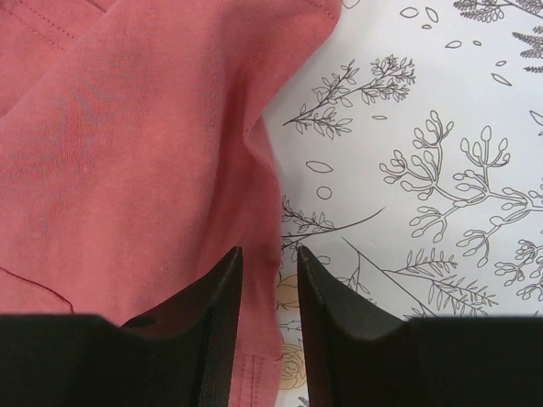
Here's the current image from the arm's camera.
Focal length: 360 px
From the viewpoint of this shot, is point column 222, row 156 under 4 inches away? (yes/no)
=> No
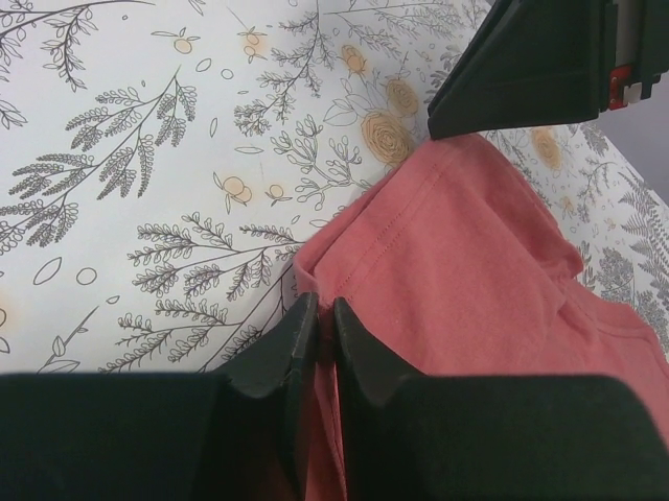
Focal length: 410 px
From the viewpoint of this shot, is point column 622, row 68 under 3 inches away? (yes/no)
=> No
